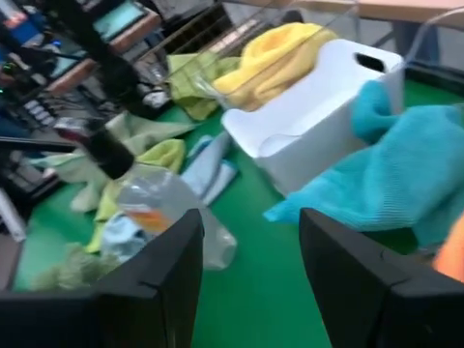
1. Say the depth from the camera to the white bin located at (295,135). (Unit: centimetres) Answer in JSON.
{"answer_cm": 33.1}
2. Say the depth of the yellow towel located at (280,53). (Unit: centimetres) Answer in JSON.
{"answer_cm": 44.1}
